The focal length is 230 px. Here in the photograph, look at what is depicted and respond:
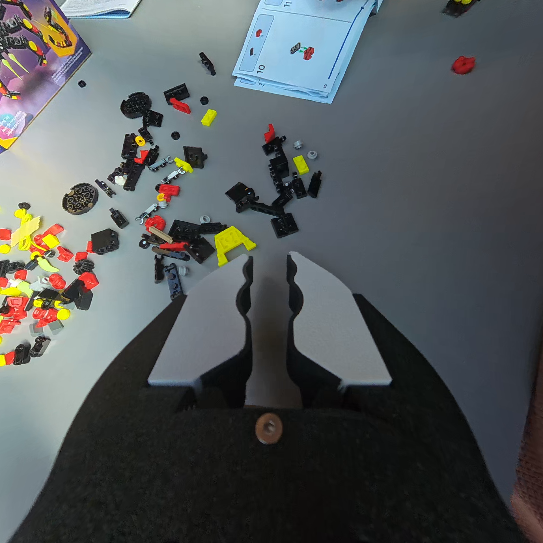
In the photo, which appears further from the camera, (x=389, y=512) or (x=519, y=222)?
(x=519, y=222)

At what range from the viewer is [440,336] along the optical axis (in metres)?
0.14

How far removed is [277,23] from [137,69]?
16.3 cm

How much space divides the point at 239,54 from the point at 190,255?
0.761ft

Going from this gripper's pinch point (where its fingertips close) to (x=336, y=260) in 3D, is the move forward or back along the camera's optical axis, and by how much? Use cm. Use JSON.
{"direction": "forward", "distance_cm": 1.9}

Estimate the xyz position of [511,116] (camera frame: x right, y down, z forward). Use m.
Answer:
(0.187, -0.121, 0.177)

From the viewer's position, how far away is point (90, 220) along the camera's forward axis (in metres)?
0.20

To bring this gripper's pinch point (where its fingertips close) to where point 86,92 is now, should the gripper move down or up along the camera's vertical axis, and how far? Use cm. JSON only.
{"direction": "up", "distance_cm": 19.3}

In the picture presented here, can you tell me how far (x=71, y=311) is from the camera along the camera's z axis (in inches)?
6.93

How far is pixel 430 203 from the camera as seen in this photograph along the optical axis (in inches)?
6.50

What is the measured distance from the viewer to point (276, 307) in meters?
0.16

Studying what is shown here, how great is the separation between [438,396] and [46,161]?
354 millimetres

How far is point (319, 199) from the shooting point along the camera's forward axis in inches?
7.03

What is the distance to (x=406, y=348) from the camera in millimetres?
72

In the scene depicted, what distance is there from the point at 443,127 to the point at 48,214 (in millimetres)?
350

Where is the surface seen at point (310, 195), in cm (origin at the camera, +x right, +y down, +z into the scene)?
(3.1, -6.0, 18.1)

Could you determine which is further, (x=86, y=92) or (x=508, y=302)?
(x=86, y=92)

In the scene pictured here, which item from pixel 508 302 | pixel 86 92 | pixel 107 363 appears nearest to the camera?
pixel 508 302

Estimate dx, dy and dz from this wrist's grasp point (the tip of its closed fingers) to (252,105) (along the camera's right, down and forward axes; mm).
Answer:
(-18, -150, 75)

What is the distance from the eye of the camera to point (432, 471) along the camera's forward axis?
0.142ft

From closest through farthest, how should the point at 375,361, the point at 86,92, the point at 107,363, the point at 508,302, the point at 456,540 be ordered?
the point at 456,540 < the point at 375,361 < the point at 508,302 < the point at 107,363 < the point at 86,92

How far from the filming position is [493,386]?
0.418ft

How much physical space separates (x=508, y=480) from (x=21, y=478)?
0.917ft

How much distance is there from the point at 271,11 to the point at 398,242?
0.25 meters

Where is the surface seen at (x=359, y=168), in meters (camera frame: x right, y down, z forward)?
(0.071, -0.083, 0.182)

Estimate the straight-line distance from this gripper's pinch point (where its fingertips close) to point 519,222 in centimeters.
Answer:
16.8
